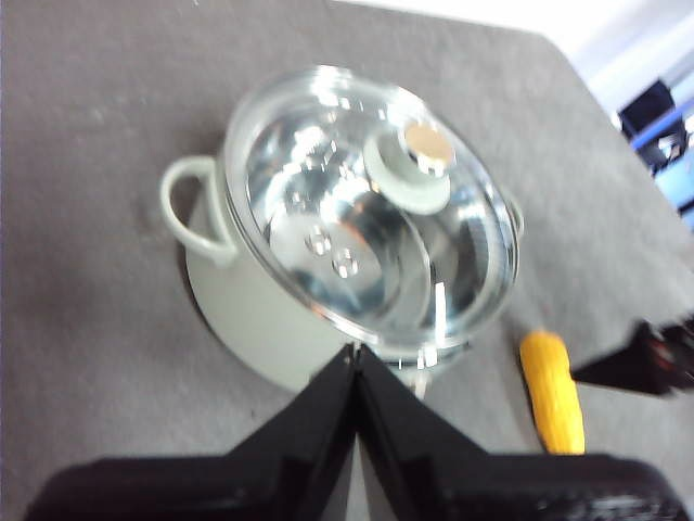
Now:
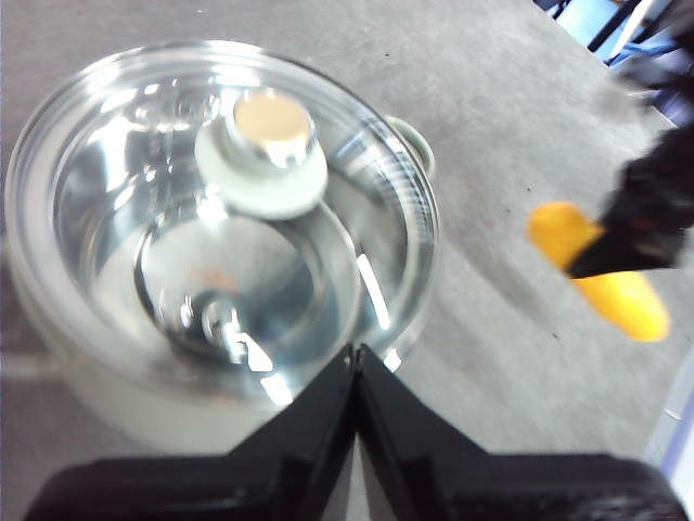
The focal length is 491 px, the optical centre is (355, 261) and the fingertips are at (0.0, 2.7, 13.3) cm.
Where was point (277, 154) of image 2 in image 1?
[423, 163]
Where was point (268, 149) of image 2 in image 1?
[419, 158]
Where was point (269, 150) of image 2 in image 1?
[419, 159]
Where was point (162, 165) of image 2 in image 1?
[319, 163]
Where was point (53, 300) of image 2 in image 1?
[237, 206]
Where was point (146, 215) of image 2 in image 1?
[292, 194]
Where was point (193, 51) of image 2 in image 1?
[381, 88]
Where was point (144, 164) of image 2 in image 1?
[309, 157]
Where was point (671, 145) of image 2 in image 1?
out of view
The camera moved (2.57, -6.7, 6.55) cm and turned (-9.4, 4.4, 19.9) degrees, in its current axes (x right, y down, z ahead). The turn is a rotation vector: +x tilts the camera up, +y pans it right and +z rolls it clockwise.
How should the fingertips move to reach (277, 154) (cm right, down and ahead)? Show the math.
In image 1: (423, 163)
Lens distortion: small
Corrected for the turn = (423, 163) rotated by (9.4, -4.4, -19.9) degrees = (335, 66)
Disparity in y = 66 - 154 = -88 px
Pixels from centre = 66 - 261 = -195 px
Depth = (focal length · move down - pixels from centre · move ahead) / disparity = (491 · (-6.7) - (-195) · 6.55) / (-88) = (-3289.7 - (-1277.25)) / (-88) = -2012.45 / (-88) = 22.9 cm
Right of the camera = (x - centre x) · depth / focal length = (277 - 355) · 22.9 / 491 = -3.6 cm
Down from the camera = (y - centre y) · depth / focal length = (154 - 261) · 22.9 / 491 = -5.0 cm
Offset = (right, down, depth) - fingertips = (-3.6, -5.0, 22.9) - (0.0, 2.7, 13.3) = (-3.6, -7.7, 9.6) cm
Between the fingers? no
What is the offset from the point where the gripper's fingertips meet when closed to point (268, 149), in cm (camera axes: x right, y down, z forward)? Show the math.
In image 1: (419, 158)
Lens distortion: small
Corrected for the turn = (419, 158) rotated by (9.4, -4.4, -19.9) degrees = (329, 62)
Disparity in y = 62 - 149 = -87 px
Pixels from centre = 62 - 261 = -199 px
Depth = (focal length · move down - pixels from centre · move ahead) / disparity = (491 · (-6.7) - (-199) · 6.55) / (-87) = (-3289.7 - (-1303.45)) / (-87) = -1986.25 / (-87) = 22.8 cm
Right of the camera = (x - centre x) · depth / focal length = (268 - 355) · 22.8 / 491 = -4.0 cm
Down from the camera = (y - centre y) · depth / focal length = (149 - 261) · 22.8 / 491 = -5.2 cm
Offset = (right, down, depth) - fingertips = (-4.0, -5.2, 22.8) - (0.0, 2.7, 13.3) = (-4.0, -7.9, 9.5) cm
Between the fingers? no
